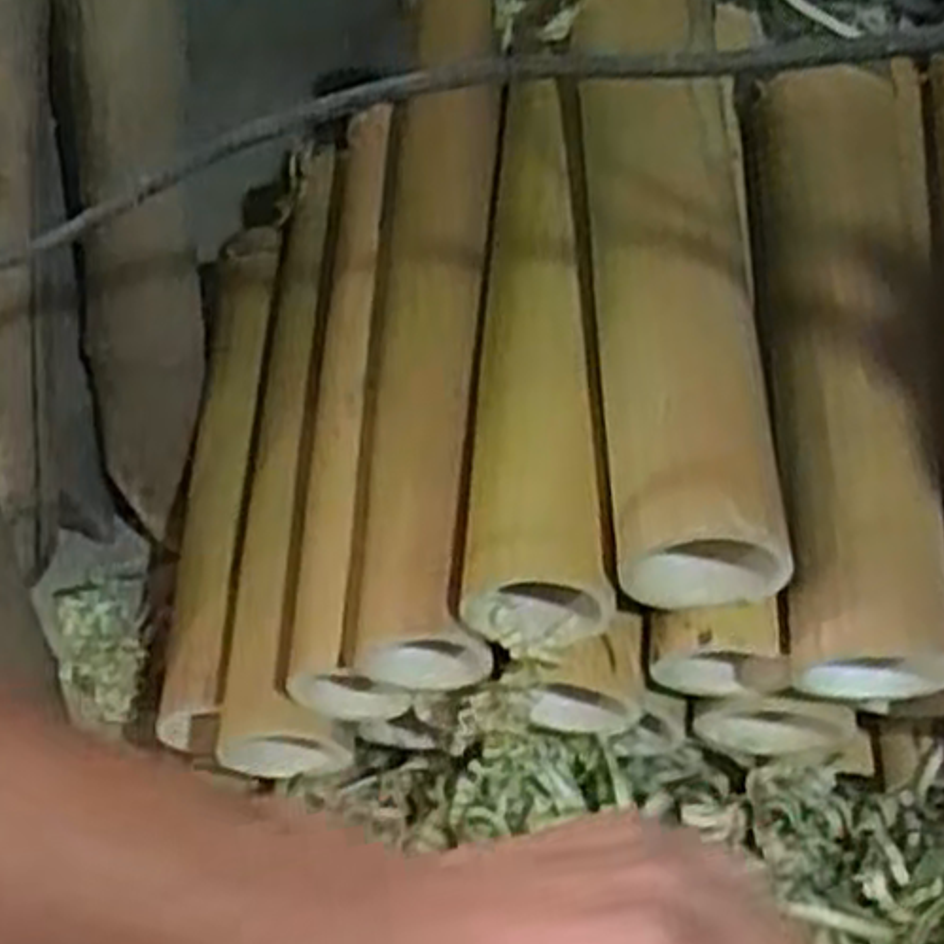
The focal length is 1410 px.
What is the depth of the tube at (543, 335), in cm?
71.4
